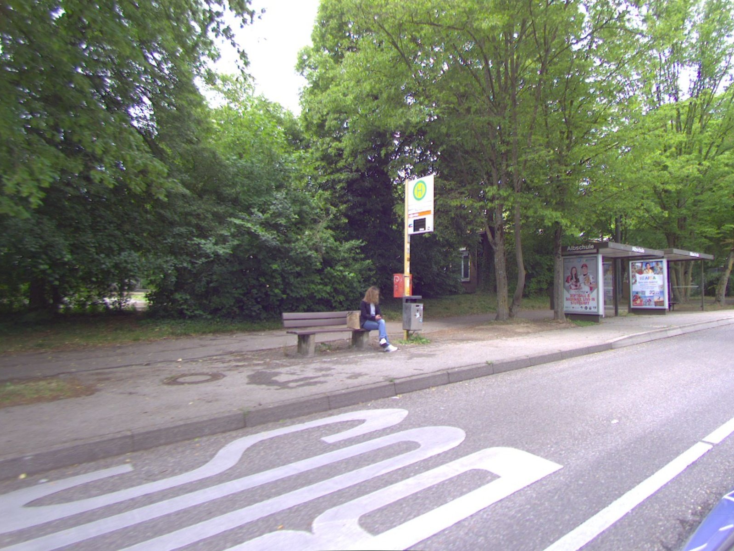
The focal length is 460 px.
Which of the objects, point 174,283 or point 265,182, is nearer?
point 174,283

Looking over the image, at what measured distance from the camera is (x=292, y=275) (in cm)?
1407

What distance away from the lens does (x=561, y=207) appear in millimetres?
12438

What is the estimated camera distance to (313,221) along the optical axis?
53.8ft

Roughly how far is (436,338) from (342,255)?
241 inches

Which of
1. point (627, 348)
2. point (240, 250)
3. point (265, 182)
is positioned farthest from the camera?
point (265, 182)

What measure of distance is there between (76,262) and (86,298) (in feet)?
15.0

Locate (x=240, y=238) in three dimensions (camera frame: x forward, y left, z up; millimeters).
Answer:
(13012, 3614, 997)

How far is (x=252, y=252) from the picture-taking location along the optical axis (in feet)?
42.8

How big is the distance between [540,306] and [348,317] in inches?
605

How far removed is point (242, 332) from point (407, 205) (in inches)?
211

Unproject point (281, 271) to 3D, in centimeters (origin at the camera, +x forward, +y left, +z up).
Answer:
(1375, 256, 13)

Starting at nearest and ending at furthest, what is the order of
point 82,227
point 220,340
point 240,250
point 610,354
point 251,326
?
point 610,354 → point 220,340 → point 82,227 → point 251,326 → point 240,250

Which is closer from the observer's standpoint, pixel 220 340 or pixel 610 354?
pixel 610 354

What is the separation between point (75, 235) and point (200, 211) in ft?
11.7

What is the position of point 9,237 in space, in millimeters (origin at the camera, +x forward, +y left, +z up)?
(9926, 7712, 797)

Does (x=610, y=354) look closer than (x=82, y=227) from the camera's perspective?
Yes

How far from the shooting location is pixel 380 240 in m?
17.5

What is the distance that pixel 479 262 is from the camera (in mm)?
27201

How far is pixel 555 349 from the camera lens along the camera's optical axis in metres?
8.16

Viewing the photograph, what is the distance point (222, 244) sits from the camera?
41.8ft

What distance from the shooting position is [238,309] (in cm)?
1442

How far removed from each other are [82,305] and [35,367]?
7.79 metres
